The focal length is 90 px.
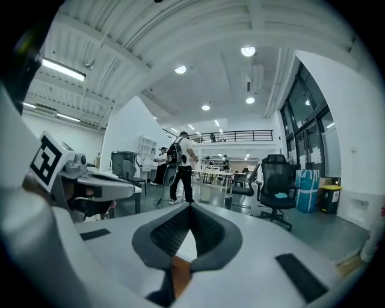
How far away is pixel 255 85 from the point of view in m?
3.343

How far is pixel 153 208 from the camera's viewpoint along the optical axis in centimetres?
147.2

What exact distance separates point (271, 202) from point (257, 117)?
6.447 m

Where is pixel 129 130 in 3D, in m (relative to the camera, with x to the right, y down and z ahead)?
(-2.153, -0.905, 2.691)

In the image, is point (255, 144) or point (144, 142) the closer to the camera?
point (144, 142)

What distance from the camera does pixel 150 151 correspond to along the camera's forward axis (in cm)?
373.1

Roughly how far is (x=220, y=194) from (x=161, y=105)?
7110 mm

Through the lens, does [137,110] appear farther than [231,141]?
No

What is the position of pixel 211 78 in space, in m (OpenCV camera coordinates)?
(0.965, -4.058, 3.733)

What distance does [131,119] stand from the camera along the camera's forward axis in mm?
2673

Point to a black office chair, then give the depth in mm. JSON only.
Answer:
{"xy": [276, 171], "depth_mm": 1179}

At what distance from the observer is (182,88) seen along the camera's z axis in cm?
460.9

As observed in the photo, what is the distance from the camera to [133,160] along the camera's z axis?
6.741 feet

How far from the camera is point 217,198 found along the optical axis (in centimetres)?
231.4

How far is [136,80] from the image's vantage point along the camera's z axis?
133.5 centimetres

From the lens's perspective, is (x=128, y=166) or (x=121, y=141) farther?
(x=121, y=141)

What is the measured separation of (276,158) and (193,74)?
16.520ft

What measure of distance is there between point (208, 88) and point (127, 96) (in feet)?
14.767
